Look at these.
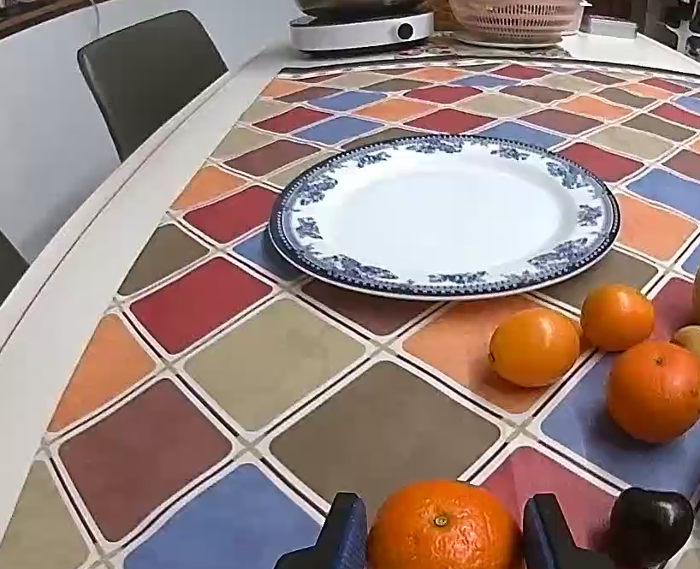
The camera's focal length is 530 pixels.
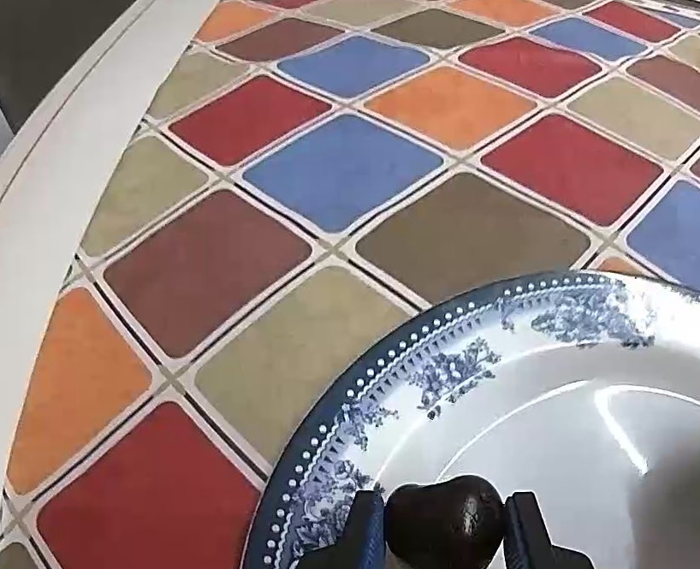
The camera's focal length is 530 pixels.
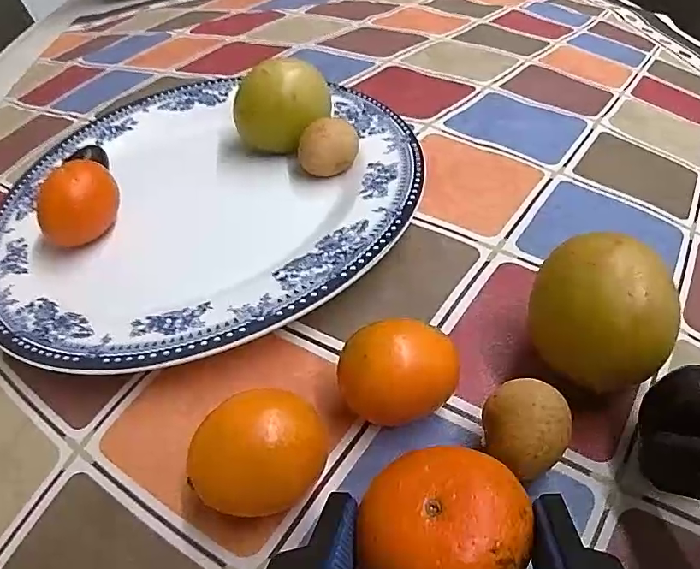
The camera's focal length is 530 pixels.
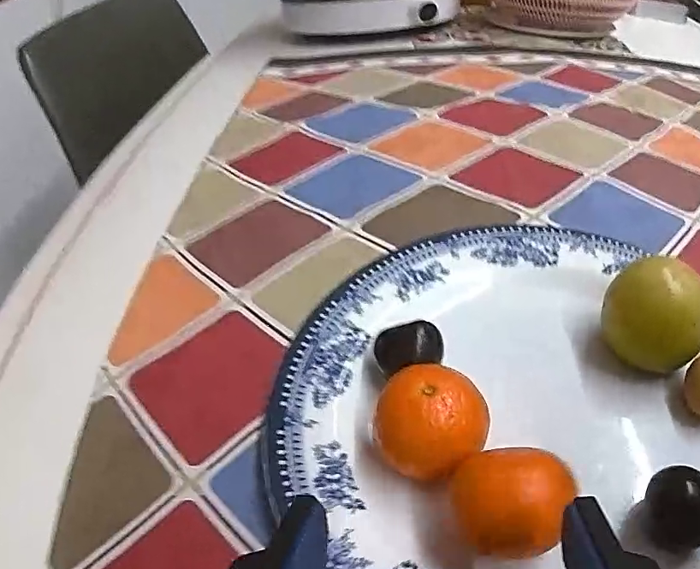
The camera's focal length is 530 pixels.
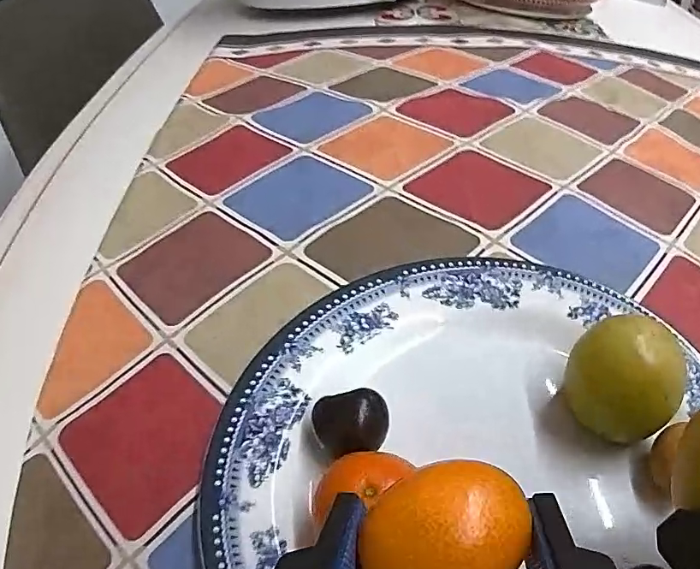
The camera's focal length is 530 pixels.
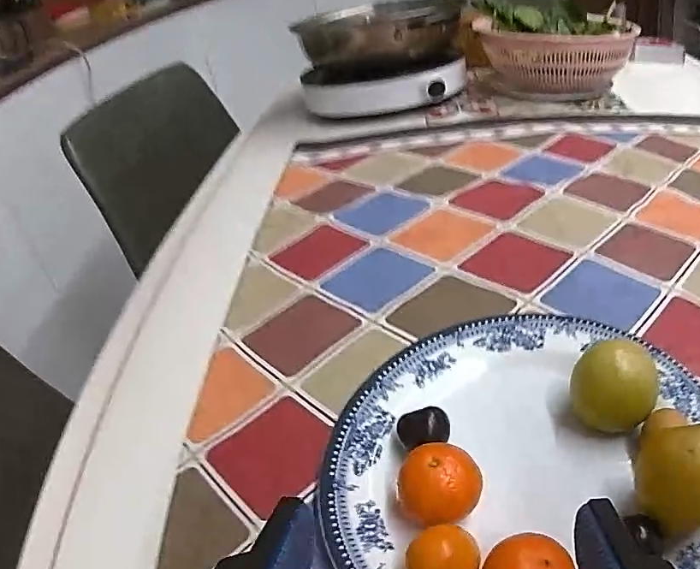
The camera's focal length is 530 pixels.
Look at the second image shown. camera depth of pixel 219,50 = 13.5 in.
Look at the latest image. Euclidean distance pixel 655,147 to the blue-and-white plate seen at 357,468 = 20.2 in.
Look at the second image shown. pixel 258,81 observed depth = 12.0 in.
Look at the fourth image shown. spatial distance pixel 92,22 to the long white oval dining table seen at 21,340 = 24.4 in.
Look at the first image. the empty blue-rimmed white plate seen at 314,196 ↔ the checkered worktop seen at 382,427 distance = 7.8 in.
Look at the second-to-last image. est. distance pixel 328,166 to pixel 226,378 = 6.6 in.
